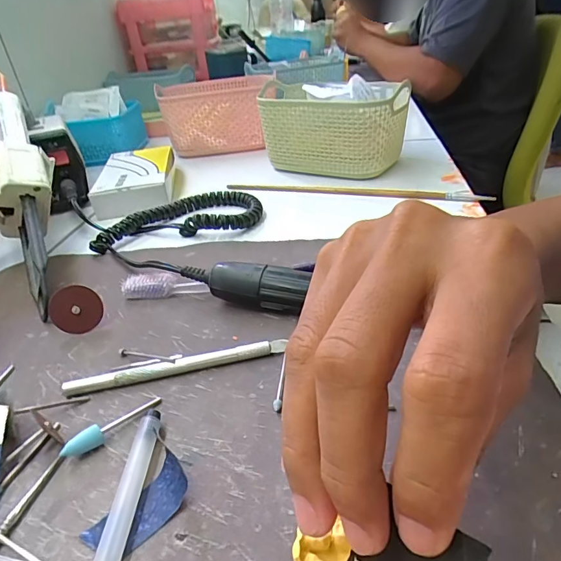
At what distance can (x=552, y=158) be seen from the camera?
7.665 ft

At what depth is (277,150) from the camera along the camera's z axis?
1.644 feet

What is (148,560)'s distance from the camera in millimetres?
160

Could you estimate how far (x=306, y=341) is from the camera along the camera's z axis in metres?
0.121

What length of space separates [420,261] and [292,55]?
3.836ft

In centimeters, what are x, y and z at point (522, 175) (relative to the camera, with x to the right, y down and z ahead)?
(62.1, -26.9, 109.0)

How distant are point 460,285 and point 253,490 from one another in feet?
0.416

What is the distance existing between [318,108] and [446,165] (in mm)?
165

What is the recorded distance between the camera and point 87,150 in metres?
0.602

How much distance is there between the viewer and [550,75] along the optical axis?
2.910 feet

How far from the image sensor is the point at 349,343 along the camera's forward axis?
0.103 meters

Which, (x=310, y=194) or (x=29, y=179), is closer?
(x=29, y=179)

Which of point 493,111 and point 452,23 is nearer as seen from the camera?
point 452,23

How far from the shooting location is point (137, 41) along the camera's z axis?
852 mm

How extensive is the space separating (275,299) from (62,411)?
133mm

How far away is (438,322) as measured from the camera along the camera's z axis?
10.0 cm

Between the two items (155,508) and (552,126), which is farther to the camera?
(552,126)

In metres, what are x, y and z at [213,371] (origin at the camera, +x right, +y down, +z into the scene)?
(-0.037, 0.052, 0.240)

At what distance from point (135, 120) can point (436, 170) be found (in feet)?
1.525

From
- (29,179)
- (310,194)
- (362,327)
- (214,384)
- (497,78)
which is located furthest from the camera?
(497,78)

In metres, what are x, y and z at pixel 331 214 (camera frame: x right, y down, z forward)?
(0.055, -0.072, 0.464)

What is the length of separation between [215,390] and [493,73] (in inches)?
39.35

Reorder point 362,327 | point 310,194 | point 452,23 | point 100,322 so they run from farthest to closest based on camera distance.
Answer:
point 452,23, point 310,194, point 100,322, point 362,327
